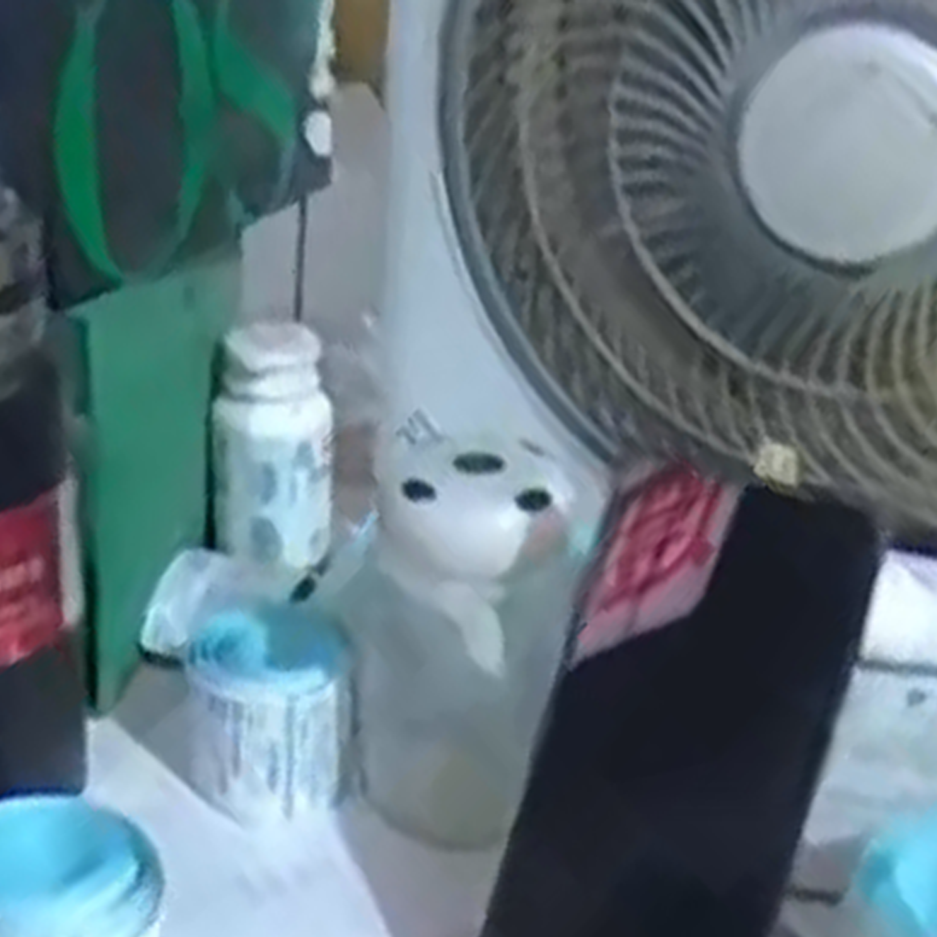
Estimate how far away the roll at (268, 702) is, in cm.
61.6
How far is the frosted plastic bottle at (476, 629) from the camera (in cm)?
58.6
